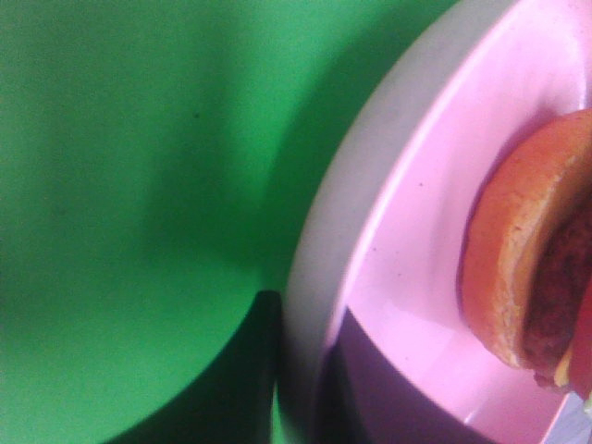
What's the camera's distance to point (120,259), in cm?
11.7 centimeters
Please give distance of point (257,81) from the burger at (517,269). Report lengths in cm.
9.5 centimeters
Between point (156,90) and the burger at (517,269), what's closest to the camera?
Point (156,90)
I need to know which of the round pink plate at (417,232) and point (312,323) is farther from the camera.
The round pink plate at (417,232)
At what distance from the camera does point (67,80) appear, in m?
0.100 meters
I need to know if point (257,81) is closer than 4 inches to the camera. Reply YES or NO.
NO
